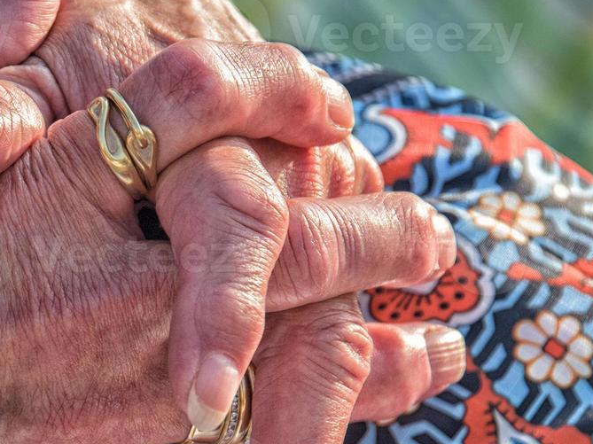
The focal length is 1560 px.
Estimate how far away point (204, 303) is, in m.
0.254
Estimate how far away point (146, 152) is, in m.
0.275
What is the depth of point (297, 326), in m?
0.285
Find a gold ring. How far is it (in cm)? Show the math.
Pixel: (128, 149)
Edge pixels: (104, 92), (147, 196)
Apparent size = sqrt((147 - 104)^2 + (196 - 92)^2) = 113 px
Actual size: about 2.0 cm
Depth = focal length * actual size / apparent size = 1560 * 2.0 / 113 = 27.6 cm
